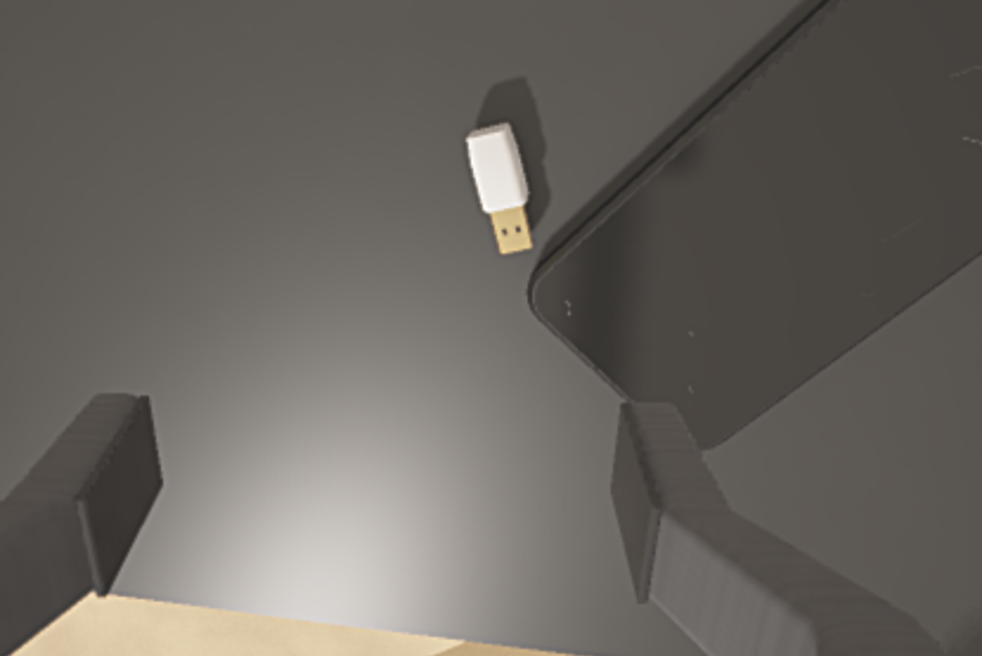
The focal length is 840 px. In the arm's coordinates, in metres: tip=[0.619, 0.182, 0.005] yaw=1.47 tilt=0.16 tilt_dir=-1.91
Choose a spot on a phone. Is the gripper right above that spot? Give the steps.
Phone: at (862, 155)
Where the gripper would land: (477, 231)
Offset right in the picture ≈ 0.090 m
Offset up in the picture ≈ 0.028 m
Picture right, in the arm's axes = (cos(yaw), sin(yaw)) = (cos(1.47), sin(1.47)) = (0.101, 0.995)
Picture up, in the arm's axes = (-sin(yaw), cos(yaw)) = (-0.995, 0.101)
Move = offset right * picture right + offset up * picture up = 0.090 * (0.101, 0.995) + 0.028 * (-0.995, 0.101) = (-0.019, 0.092) m
Target = tip + move = (0.619, 0.182) + (-0.019, 0.092) = (0.600, 0.274) m
Distance to move = sqrt((-0.019)^2 + 0.092^2) = 0.094 m
Lined up (within 0.02 m)? 0.094 >= 0.02, so no
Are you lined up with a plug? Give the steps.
Plug: at (502, 185)
Where the gripper would land: (477, 231)
Offset right in the picture ≈ 0.007 m
Offset up in the picture ≈ 0.016 m
Picture right, in the arm's axes = (cos(yaw), sin(yaw)) = (cos(1.47), sin(1.47)) = (0.101, 0.995)
Picture up, in the arm's axes = (-sin(yaw), cos(yaw)) = (-0.995, 0.101)
Move = offset right * picture right + offset up * picture up = 0.007 * (0.101, 0.995) + 0.016 * (-0.995, 0.101) = (-0.015, 0.009) m
Target = tip + move = (0.619, 0.182) + (-0.015, 0.009) = (0.604, 0.191) m
Distance to move = sqrt((-0.015)^2 + 0.009^2) = 0.017 m
Lined up (within 0.02 m)? 0.017 < 0.02, so yes
